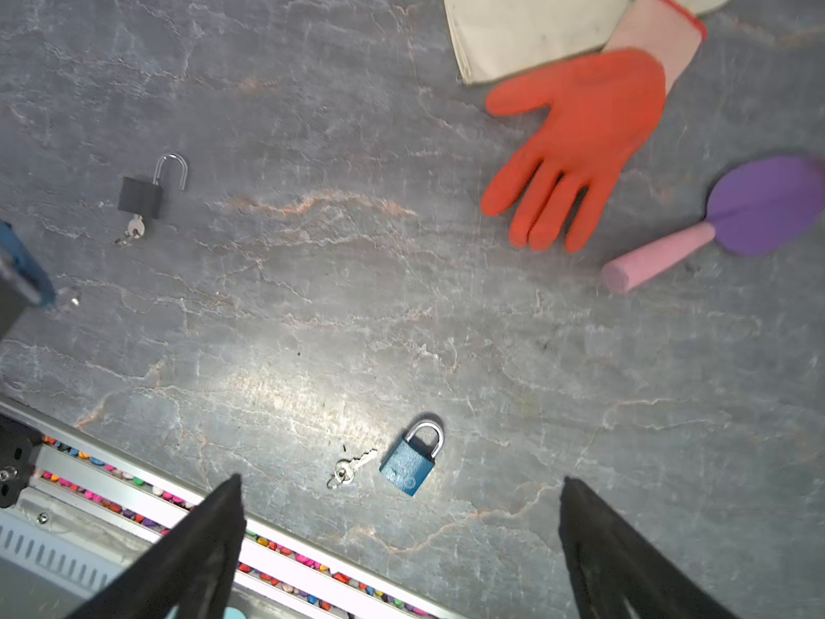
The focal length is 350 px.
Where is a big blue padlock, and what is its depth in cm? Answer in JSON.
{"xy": [407, 466], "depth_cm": 30.8}
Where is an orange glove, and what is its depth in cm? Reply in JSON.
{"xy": [601, 93], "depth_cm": 28.8}
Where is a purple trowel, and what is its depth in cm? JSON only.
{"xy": [771, 197], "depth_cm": 29.6}
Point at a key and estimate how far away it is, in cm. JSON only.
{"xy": [344, 468], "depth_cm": 32.3}
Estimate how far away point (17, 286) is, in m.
0.12
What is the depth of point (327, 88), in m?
0.32
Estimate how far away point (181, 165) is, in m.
0.32
